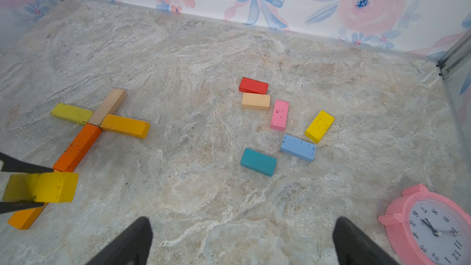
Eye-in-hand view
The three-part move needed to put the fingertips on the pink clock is 274 millimetres to the right, 180 millimetres down and 119 millimetres forward.
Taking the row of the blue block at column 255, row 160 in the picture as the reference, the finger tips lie below it.
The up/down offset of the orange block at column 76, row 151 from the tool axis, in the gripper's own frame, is 125 millimetres down.
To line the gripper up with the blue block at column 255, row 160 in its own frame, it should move 17 millimetres to the right and 134 millimetres down.
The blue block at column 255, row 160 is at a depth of 349 millimetres.
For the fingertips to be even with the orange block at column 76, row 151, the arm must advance 229 millimetres.
